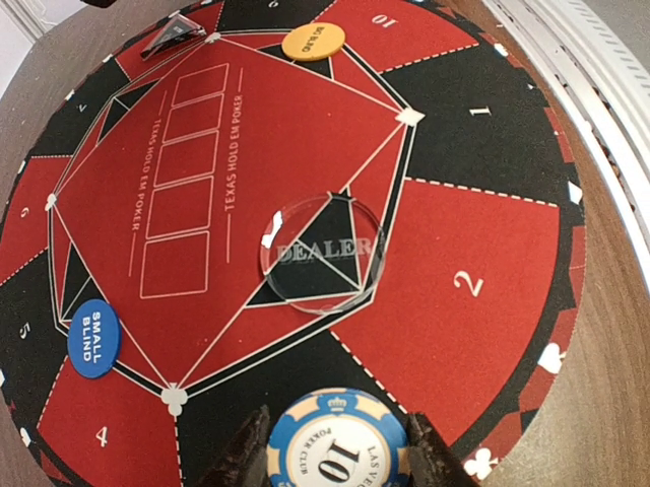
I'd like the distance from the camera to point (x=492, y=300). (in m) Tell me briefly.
Roughly 0.149 m from the viewpoint.
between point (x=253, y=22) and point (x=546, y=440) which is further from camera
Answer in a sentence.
Point (x=253, y=22) is deeper.
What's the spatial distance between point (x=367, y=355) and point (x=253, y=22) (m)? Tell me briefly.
Around 0.288 m.
